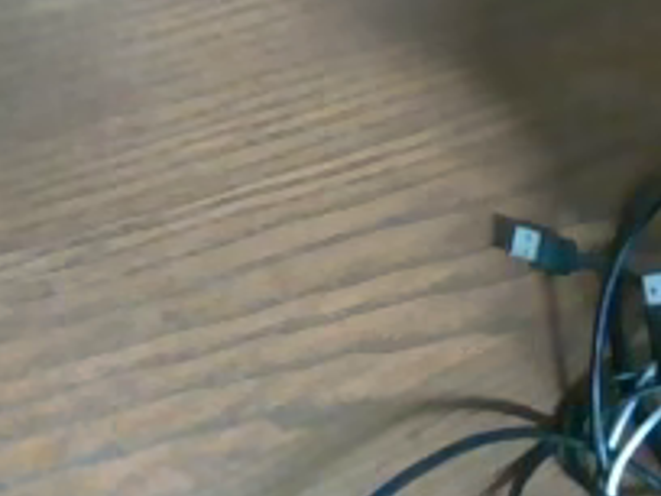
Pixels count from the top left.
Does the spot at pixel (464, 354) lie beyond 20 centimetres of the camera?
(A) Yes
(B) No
A
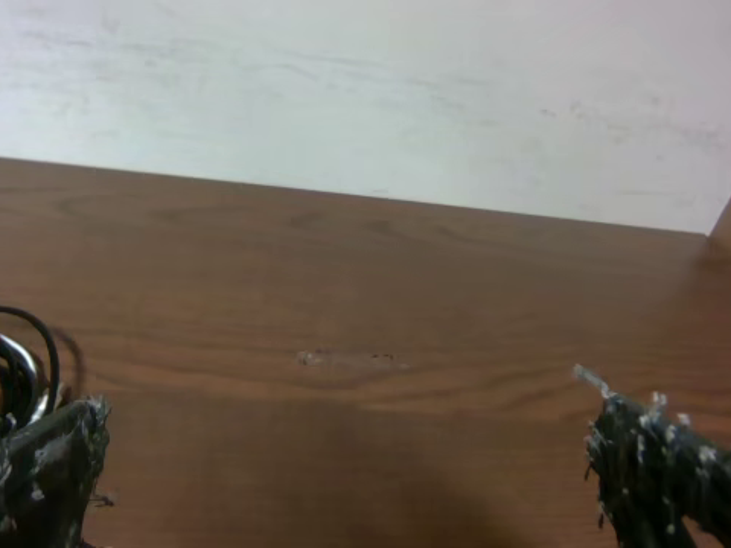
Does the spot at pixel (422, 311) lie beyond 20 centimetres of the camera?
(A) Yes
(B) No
A
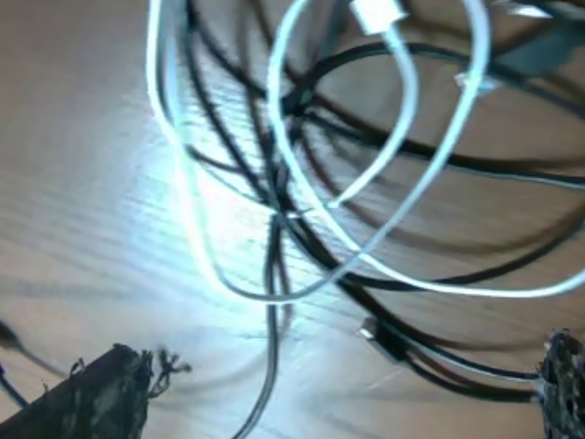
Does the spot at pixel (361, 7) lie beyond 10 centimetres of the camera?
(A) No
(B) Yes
B
